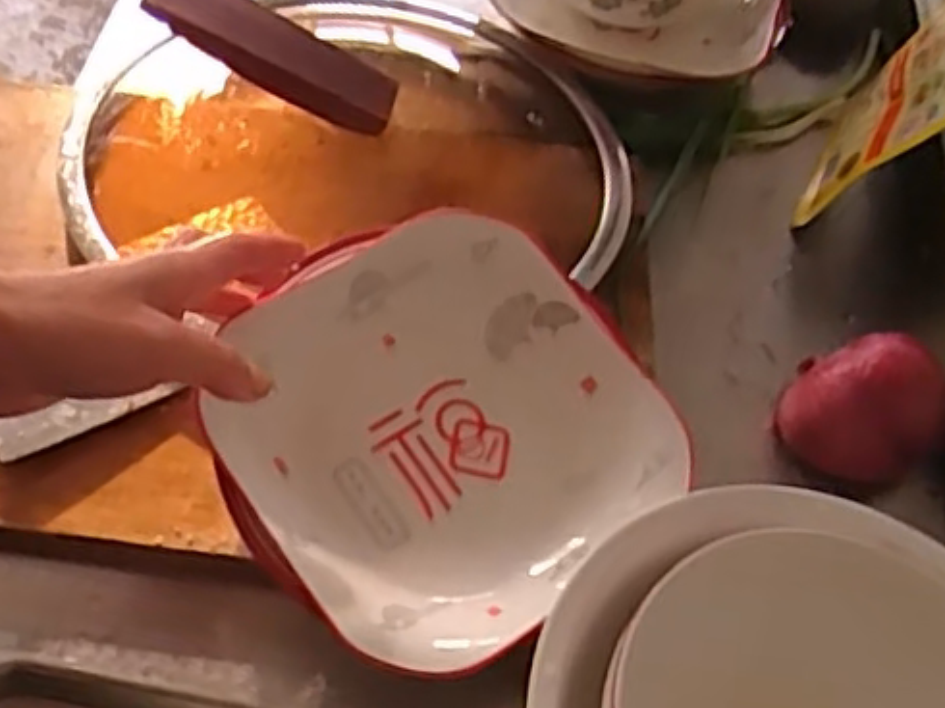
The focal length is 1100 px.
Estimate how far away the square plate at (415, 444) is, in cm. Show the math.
Edge pixels: (247, 311), (539, 630)
True size ≈ 20.3 cm
Size in pixels = sqrt((539 - 247)^2 + (630 - 311)^2) = 432 px
Depth = focal length * true size / size in pixels = 1100 * 20.3 / 432 = 51.7 cm
